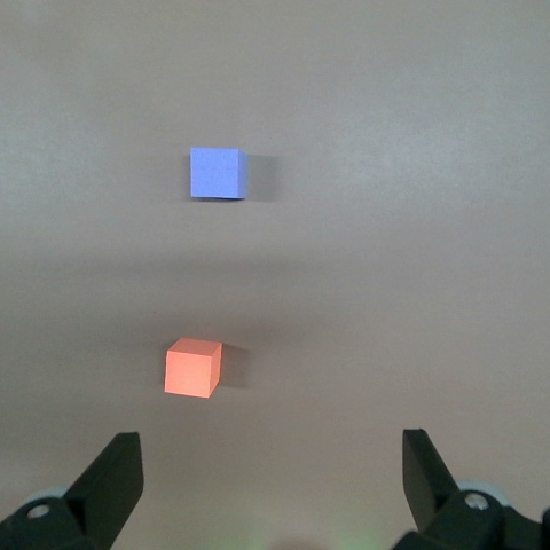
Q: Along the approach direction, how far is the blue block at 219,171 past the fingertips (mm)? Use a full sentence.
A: Along the tool axis, the blue block at 219,171 sits beyond the tool tip by 401 mm.
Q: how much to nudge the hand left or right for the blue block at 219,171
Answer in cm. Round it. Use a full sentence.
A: Measured sideways from the fingers, the position of the blue block at 219,171 is 9 cm left.
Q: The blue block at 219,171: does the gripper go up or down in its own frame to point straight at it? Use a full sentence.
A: For pointing at the blue block at 219,171, the required vertical shift in gripper coordinates is up.
